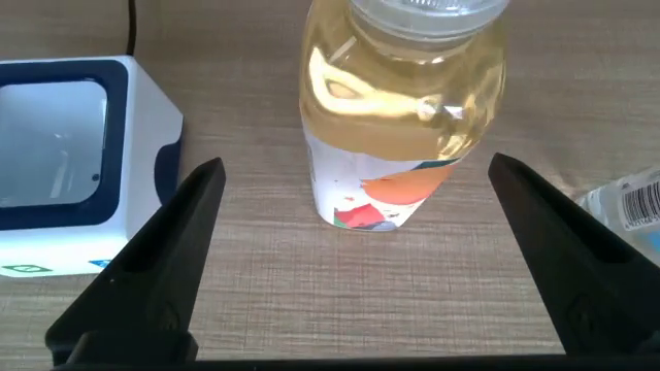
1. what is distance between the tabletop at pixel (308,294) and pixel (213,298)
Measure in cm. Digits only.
5.7
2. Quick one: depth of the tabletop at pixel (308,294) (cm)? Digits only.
20.3
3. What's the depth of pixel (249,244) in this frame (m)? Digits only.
0.214
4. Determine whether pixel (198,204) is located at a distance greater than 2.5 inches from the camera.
yes
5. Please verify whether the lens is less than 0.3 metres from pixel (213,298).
yes
